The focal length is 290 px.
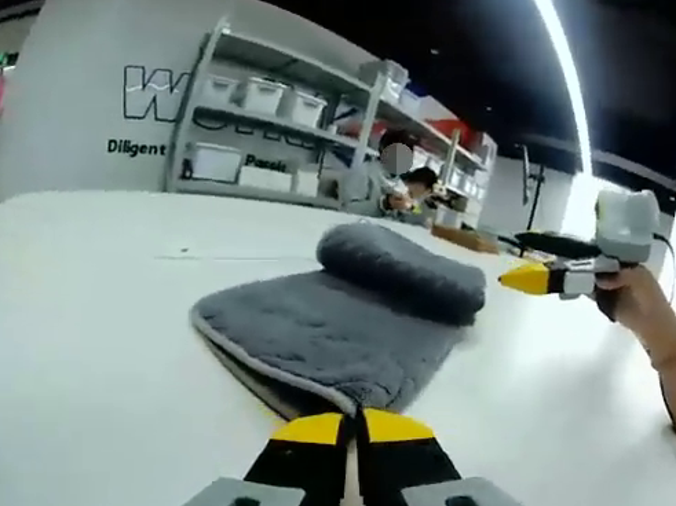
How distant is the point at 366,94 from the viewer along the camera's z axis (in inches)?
97.86

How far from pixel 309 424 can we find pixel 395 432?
0.03 metres

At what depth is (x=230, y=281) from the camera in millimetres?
269

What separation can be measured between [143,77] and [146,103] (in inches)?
9.66

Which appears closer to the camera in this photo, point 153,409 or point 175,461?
point 175,461

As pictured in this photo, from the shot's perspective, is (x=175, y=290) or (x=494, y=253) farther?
(x=494, y=253)

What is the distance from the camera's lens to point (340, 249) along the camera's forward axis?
326 mm

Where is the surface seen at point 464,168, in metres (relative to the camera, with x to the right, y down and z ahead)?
(2.167, -1.513, 4.593)

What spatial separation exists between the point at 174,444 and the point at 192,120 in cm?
261.7

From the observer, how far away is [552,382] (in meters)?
0.20

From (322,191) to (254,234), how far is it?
254.6 centimetres

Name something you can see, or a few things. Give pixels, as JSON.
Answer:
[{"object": "white table", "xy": [55, 366]}]

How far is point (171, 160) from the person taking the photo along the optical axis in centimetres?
209.3

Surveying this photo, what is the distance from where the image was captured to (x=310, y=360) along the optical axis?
145 mm

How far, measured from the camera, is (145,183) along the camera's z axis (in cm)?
200.4

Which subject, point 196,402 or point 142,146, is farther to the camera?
point 142,146

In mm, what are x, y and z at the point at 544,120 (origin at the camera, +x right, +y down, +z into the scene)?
(3019, -2090, 3223)

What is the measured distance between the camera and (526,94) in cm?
277.8
